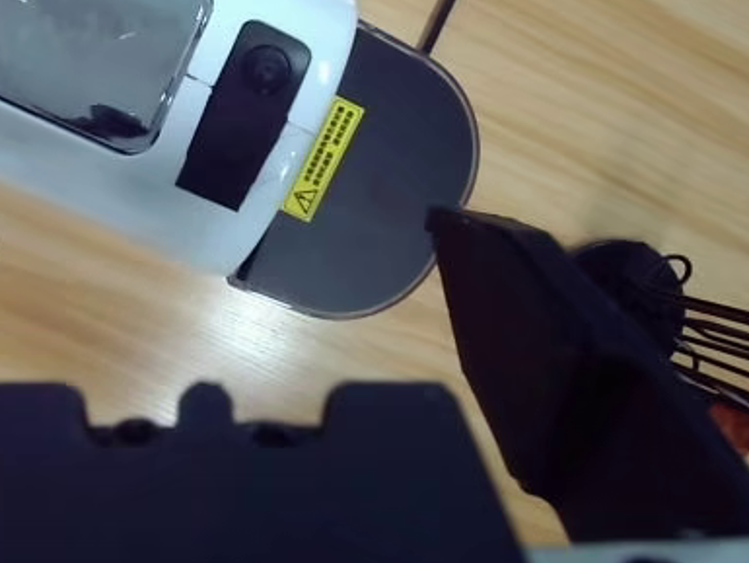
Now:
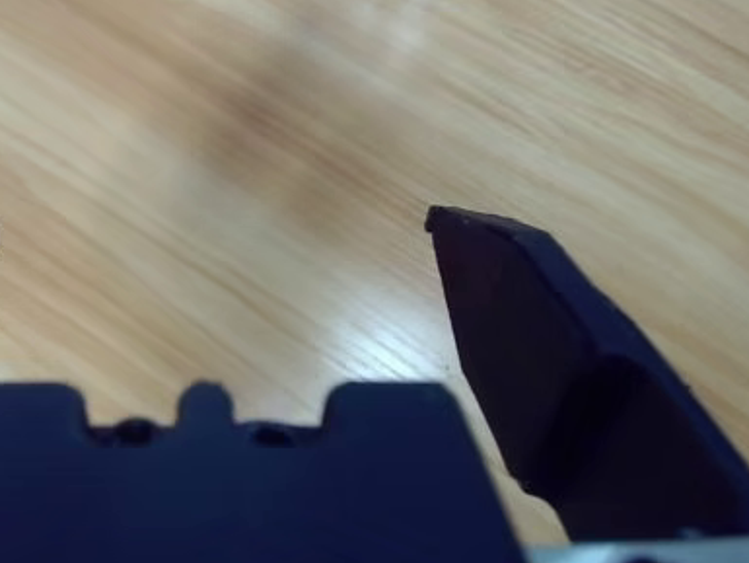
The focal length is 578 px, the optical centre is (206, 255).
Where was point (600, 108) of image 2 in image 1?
[397, 332]
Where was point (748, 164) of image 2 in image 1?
hidden
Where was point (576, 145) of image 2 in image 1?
[384, 360]
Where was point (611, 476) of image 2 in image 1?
on the gripper
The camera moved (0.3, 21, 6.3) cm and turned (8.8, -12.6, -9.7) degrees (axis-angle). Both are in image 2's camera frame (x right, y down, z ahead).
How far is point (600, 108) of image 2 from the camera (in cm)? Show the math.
In image 1: (397, 332)
Lens distortion: small
With the camera's turn undone = (397, 332) rotated by (-8.8, 12.6, 9.7) degrees = (536, 486)
Parallax in y = 486 - 108 = 378 px
Pixels from centre = 486 - 255 = 231 px
Depth = (focal length * move down - pixels from centre * move ahead) / parallax = (578 * 21 - 231 * 6.3) / 378 = (12138 - 1455.3) / 378 = 10682.7 / 378 = 28.3 cm
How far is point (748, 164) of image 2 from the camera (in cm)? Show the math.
In image 1: hidden, so can't triangulate
Estimated depth ~ 26.9 cm
